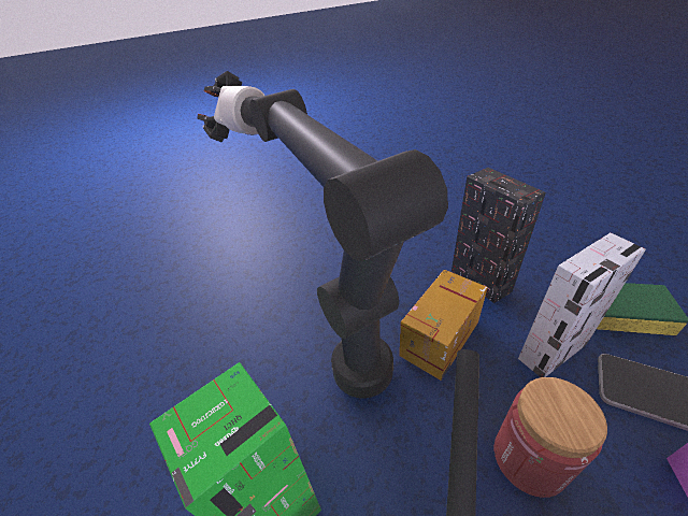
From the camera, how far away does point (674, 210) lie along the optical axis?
69.6cm

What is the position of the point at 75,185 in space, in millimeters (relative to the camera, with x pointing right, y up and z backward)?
(-764, 207, -996)

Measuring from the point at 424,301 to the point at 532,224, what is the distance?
0.182m

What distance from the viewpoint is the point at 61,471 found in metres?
0.412

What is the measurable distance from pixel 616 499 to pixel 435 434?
17.9 centimetres

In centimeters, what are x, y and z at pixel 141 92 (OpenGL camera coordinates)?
(-100.7, 82.0, -173.9)

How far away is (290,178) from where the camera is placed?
92.4 centimetres

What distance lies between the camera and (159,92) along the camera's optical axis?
1711 millimetres

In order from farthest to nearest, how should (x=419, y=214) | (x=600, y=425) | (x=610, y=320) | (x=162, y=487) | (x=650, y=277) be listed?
(x=650, y=277) → (x=610, y=320) → (x=162, y=487) → (x=600, y=425) → (x=419, y=214)

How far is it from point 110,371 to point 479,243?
22.75 inches

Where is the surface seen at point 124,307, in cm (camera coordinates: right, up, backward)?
(-38.3, -8.7, -60.9)

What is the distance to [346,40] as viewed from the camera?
2.396 meters

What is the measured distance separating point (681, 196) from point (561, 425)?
2.377 feet

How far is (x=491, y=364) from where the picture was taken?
18.60 inches

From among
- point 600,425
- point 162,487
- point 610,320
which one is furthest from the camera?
point 610,320

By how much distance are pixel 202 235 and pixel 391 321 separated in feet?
1.511

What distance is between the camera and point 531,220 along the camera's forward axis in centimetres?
46.8

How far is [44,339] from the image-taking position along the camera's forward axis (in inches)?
22.41

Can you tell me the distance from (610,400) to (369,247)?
0.395 metres

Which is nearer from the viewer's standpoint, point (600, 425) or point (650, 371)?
point (600, 425)

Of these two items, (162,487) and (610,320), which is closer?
(162,487)

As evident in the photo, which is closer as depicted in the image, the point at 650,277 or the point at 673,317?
the point at 673,317

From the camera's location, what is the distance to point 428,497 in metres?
0.364
